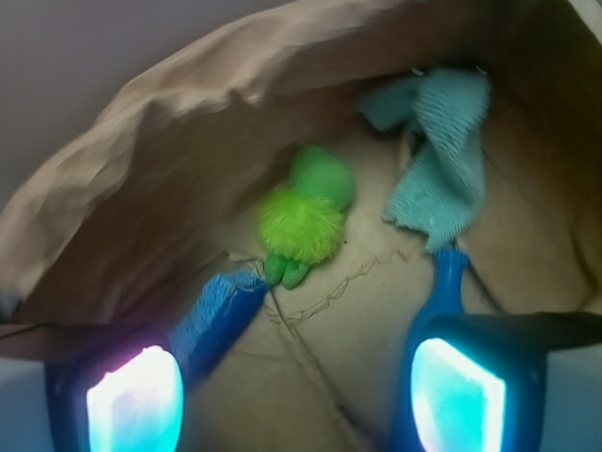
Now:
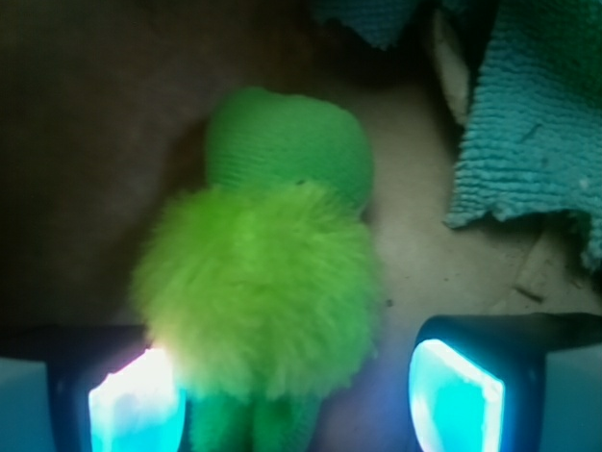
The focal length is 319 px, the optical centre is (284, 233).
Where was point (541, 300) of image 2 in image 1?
[406, 261]
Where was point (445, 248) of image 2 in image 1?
[376, 228]
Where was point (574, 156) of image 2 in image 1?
[433, 211]
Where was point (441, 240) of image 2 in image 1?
[376, 224]
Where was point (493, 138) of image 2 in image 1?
[406, 193]
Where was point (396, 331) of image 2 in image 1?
[345, 254]
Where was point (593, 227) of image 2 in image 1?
[429, 239]
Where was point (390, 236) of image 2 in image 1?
[356, 216]
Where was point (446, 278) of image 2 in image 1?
[372, 239]
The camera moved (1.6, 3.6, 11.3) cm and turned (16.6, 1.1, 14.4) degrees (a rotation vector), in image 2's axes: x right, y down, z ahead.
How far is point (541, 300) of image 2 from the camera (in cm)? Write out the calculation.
Match in image 1: (406, 261)
Lens distortion: too large to triangulate
Depth by eye ~ 7.3 cm
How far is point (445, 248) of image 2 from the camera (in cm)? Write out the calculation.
Match in image 1: (376, 228)
Lens distortion: small
Without the rotation = (376, 228) rotated by (-16.6, -1.1, -14.4) degrees = (379, 298)
Parallax in x = 379 - 445 = -66 px
Pixels from centre = 379 - 284 = 95 px
Depth = (focal length * move right - pixels from centre * move ahead) / parallax = (319 * 1.6 - 95 * 11.3) / (-66) = (510.4 - 1073.5) / (-66) = -563.1 / (-66) = 8.5 cm
